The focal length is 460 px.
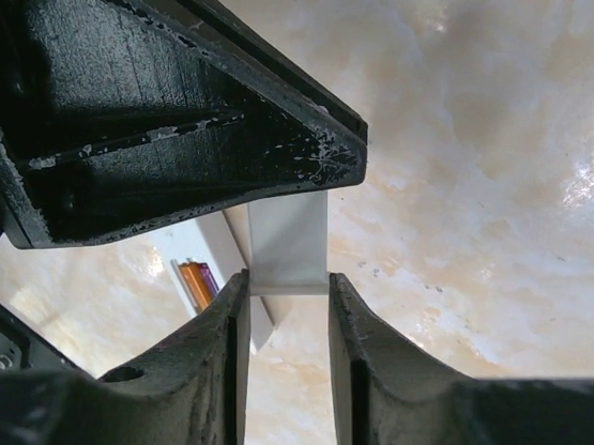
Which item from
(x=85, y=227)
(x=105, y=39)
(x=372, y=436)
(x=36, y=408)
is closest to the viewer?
(x=36, y=408)

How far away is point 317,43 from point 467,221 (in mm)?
89

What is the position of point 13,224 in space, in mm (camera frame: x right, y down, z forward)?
(-63, 0, 103)

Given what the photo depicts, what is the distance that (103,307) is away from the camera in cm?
32.4

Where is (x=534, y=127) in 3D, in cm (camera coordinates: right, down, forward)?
(7.9, -3.2, 15.2)

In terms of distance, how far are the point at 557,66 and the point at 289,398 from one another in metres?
0.227

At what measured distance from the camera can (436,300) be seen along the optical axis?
0.202 meters

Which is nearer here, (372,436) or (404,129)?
(372,436)

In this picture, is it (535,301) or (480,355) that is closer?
(535,301)

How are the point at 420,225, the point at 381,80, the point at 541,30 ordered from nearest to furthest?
1. the point at 541,30
2. the point at 381,80
3. the point at 420,225

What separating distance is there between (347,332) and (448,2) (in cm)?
11.1

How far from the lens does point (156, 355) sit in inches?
3.31

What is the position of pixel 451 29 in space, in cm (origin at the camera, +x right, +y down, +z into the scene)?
(5.0, -6.3, 14.8)

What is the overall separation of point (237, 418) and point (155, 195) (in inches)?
2.25

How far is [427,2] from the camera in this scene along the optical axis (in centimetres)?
14.8

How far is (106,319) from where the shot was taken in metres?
0.330

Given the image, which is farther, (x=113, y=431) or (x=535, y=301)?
(x=535, y=301)

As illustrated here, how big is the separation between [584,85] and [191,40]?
4.75 inches

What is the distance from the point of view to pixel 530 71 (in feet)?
0.475

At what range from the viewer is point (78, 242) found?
112 mm

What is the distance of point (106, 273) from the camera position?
30.1 cm

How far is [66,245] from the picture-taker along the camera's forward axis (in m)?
0.113
